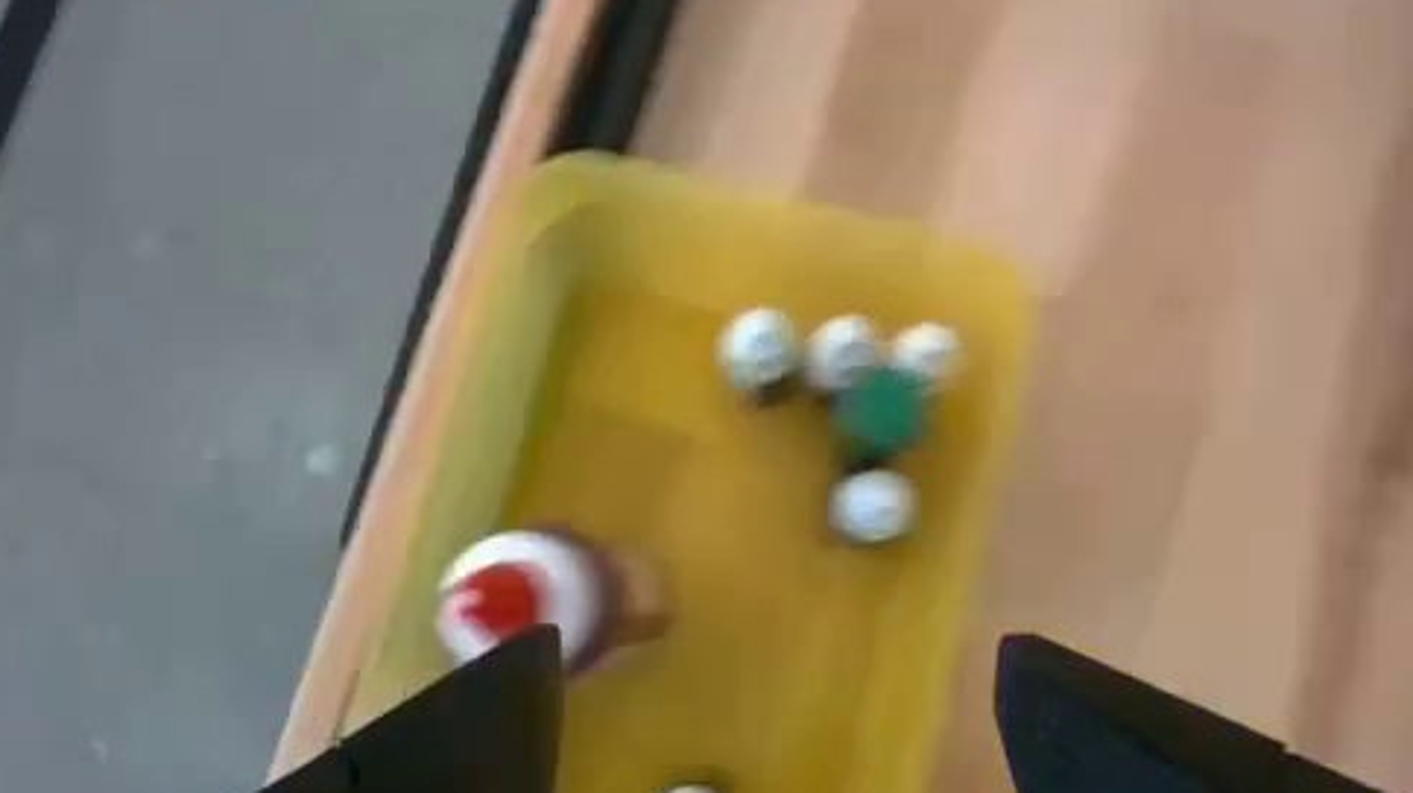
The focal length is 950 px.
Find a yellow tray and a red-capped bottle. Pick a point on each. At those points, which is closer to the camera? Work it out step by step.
Yellow tray: at (627, 291), depth ≈ 28.5 cm
Red-capped bottle: at (519, 601), depth ≈ 17.7 cm
Compare the depths: 17.7 < 28.5
Answer: red-capped bottle
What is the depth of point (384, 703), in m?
0.231
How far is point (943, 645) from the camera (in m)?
0.266
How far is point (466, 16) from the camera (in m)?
1.222
